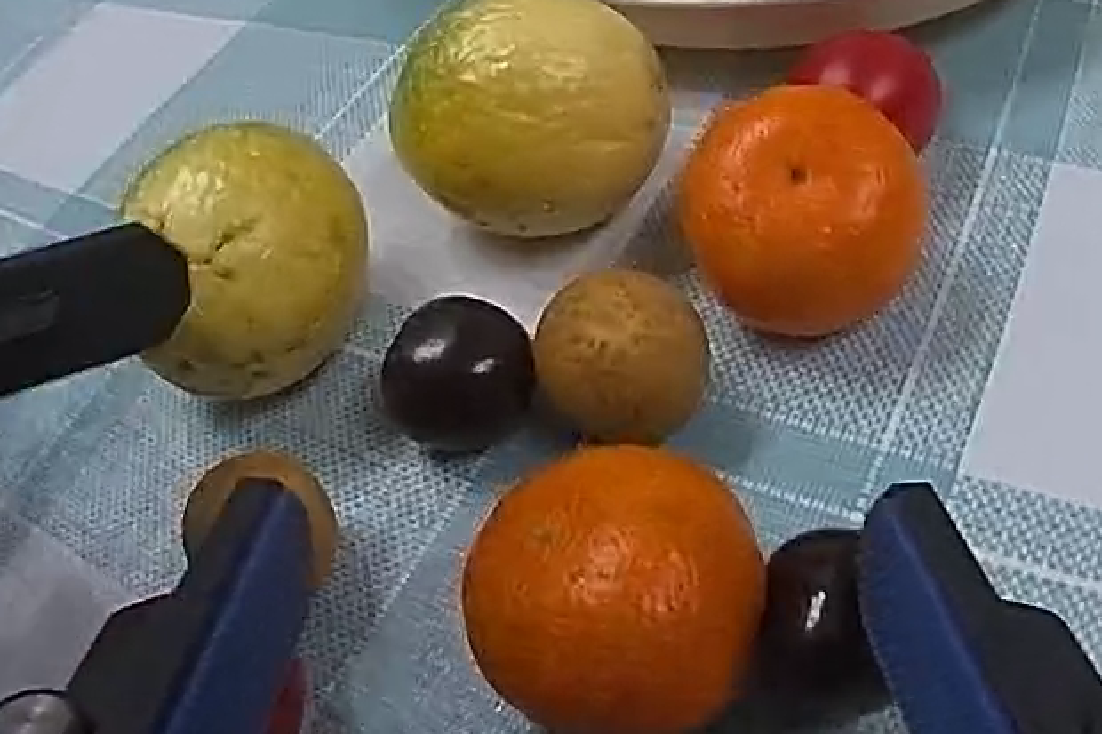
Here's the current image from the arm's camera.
Q1. If the brown longan were shoved straight toward the red tomato at pixel x=870, y=79, which way would it slide in the camera's view, left or right?
A1. right

Q2. If a tracker's offset is estimated x minus true x (rightward positive), and it put the estimate on the dark plum when the truth was the red tomato at pixel x=870, y=79, is the offset positive or negative?
A2. negative

Q3. Switching this landscape shot to portrait by rotating it 90 degrees to the right, is the dark plum above or below the brown longan?
A3. above

